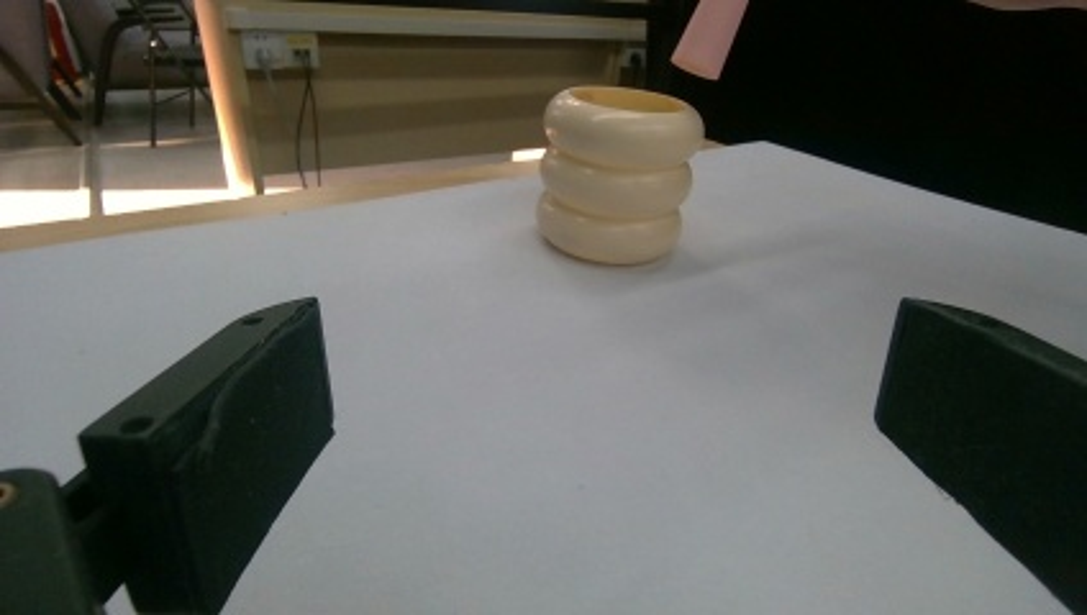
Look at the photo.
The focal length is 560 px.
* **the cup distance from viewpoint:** 13.5 inches.
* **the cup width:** 3.9 inches.
